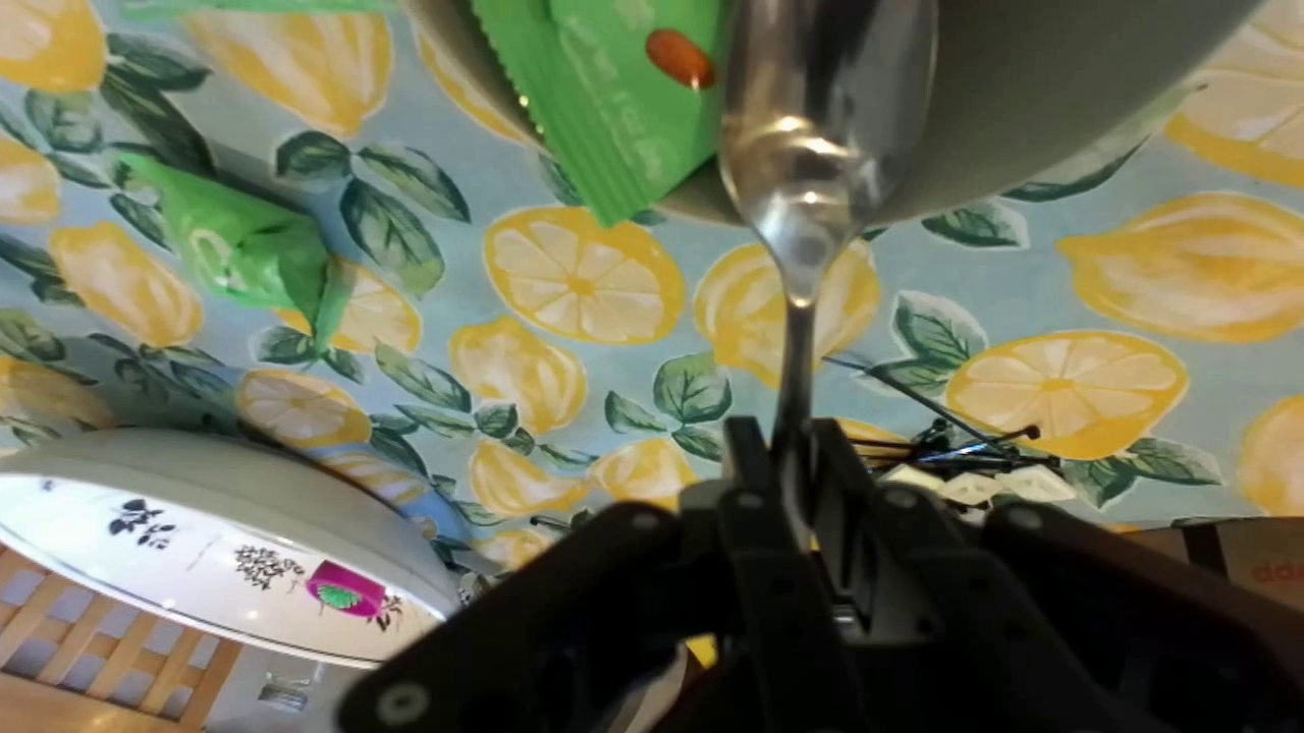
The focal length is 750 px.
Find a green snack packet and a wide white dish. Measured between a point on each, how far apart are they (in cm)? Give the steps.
Green snack packet: at (247, 245), depth ≈ 26.5 cm
Wide white dish: at (174, 485), depth ≈ 38.4 cm
Gap in the image plane ≈ 14.6 cm
Depth gap = 38.4 − 26.5 = 11.9 cm
Total distance = √(gap in the image plane² + depth gap²) = √(14.6² + 11.9²) = 18.8 cm
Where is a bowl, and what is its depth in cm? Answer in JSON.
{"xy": [1052, 67], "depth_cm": 14.0}
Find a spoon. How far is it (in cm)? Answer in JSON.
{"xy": [830, 57], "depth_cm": 13.3}
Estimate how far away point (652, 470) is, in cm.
40.6
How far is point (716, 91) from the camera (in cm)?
14.5
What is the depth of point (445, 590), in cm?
48.1
